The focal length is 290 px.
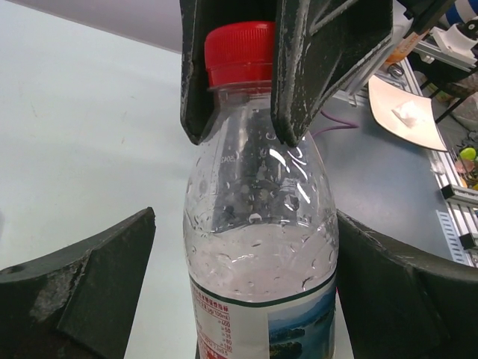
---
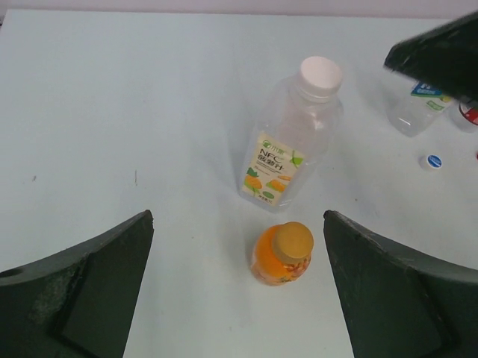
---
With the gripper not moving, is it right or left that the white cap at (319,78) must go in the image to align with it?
left
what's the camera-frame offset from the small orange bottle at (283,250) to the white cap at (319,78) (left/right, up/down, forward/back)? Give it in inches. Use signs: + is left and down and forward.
[-1.0, -6.1, -1.6]
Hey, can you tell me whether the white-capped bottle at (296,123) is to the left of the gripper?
No
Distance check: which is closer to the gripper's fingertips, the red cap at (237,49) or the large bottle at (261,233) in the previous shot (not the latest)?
large bottle
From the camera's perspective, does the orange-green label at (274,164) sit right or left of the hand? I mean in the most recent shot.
right
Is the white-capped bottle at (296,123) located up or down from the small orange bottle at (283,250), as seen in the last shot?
up
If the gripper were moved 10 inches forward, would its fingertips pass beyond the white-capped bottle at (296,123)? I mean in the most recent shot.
Yes
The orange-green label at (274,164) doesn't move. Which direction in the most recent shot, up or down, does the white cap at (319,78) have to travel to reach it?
down
